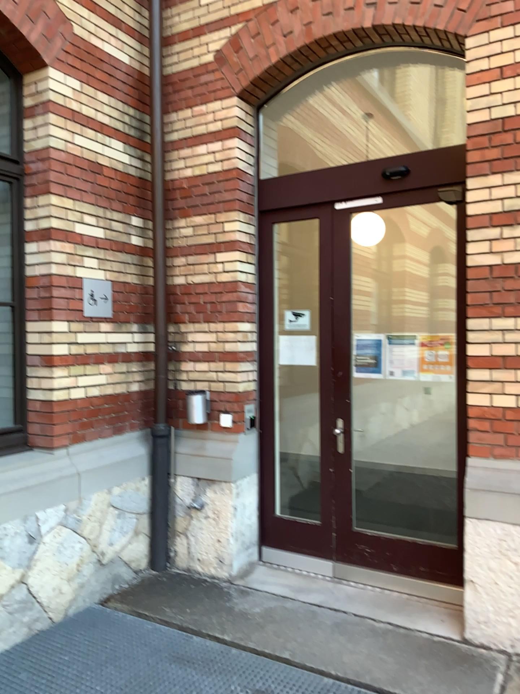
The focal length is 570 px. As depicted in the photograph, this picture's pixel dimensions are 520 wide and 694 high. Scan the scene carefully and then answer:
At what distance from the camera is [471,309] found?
10.4 feet

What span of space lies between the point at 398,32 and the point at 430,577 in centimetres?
334

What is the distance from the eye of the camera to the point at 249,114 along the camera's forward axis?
4.08 meters

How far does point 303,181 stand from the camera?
13.2ft

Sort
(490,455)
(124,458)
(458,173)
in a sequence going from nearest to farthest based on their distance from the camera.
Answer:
(490,455)
(458,173)
(124,458)

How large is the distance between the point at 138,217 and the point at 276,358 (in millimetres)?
1462

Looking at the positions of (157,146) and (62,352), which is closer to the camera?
(62,352)

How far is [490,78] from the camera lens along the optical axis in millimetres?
3105

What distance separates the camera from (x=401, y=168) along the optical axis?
3.64 m

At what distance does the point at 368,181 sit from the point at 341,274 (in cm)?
63

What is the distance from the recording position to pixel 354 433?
390 centimetres

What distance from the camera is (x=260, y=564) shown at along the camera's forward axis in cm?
405

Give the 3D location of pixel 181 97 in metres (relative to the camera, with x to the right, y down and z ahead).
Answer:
(-0.56, -1.75, 4.16)

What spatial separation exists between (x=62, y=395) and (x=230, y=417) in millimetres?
1118

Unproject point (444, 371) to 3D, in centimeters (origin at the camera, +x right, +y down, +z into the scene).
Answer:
(116, 20, 359)

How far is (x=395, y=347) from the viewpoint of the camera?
3768mm

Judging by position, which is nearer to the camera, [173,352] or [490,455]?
[490,455]

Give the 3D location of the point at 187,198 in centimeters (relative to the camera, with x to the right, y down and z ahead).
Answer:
(-52, -102, 414)

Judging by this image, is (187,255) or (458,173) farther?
(187,255)

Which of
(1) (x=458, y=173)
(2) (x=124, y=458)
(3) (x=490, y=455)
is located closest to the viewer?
(3) (x=490, y=455)

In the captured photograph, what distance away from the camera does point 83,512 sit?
3.64 metres

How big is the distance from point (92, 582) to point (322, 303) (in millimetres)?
2376

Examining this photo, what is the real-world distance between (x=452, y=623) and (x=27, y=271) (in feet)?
10.7
